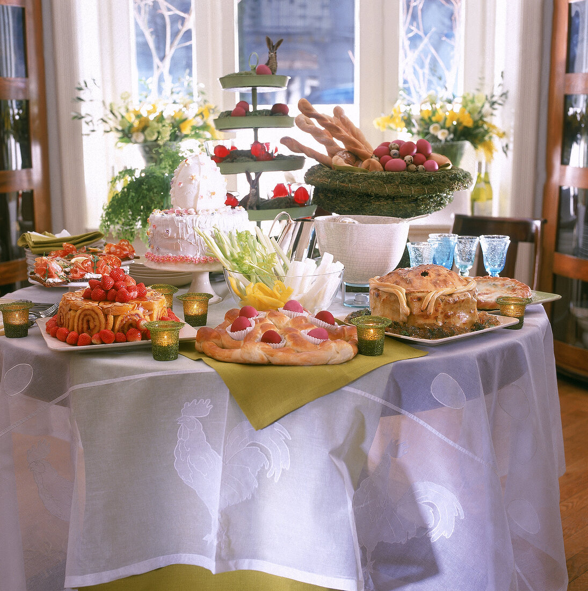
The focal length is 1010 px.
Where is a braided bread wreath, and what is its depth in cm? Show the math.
Position in the image: (278, 338)
Edges: (197, 336), (356, 341)
Size in pixels = √((356 - 197)² + (341 - 336)²) = 159 px
Physical size ≈ 28.3 cm
Depth = focal length · physical size / size in pixels = 1010 · 28.3 / 159 = 179.8 cm
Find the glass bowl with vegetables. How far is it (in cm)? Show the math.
Position in the image: (273, 272)
Edges: (197, 232), (336, 293)
Size in pixels = √((336 - 197)² + (293 - 232)²) = 152 px
Physical size ≈ 31.1 cm
Depth = focal length · physical size / size in pixels = 1010 · 31.1 / 152 = 206.7 cm
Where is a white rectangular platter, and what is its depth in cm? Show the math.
Position in the image: (98, 348)
Edges: (45, 341), (195, 337)
Size in pixels = √((195 - 45)² + (341 - 337)²) = 150 px
Physical size ≈ 27.1 cm
Depth = focal length · physical size / size in pixels = 1010 · 27.1 / 150 = 182.5 cm
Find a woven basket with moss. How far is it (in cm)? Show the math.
Position in the image: (384, 190)
Edges: (312, 193), (471, 184)
Size in pixels = √((471 - 312)² + (193 - 184)²) = 159 px
Physical size ≈ 39.4 cm
Depth = focal length · physical size / size in pixels = 1010 · 39.4 / 159 = 250.3 cm
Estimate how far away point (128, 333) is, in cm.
183.0
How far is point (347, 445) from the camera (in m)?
1.736
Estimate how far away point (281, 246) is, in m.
2.268
